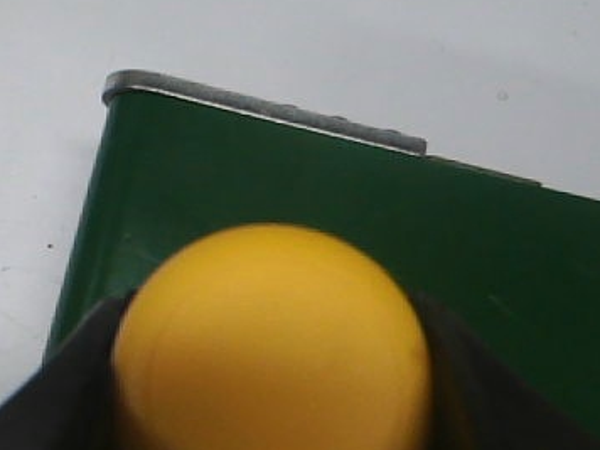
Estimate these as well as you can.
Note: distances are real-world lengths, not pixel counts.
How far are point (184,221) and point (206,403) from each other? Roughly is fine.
Looks like 9 centimetres.
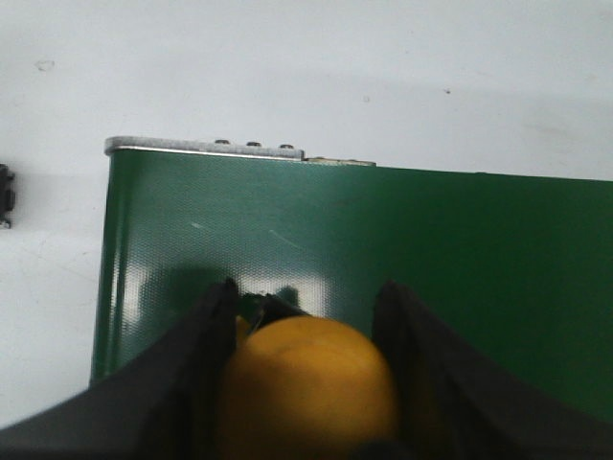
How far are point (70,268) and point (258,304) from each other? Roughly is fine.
Looks like 11 centimetres.
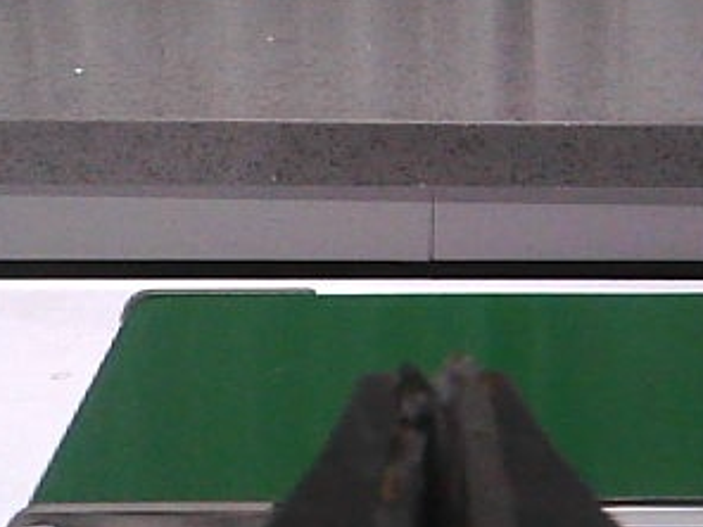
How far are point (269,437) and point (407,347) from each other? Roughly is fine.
Looks like 8 centimetres.
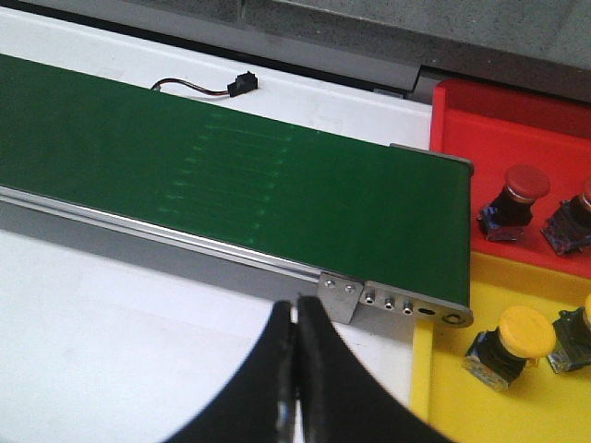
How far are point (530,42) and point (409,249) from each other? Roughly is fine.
Looks like 32 centimetres.
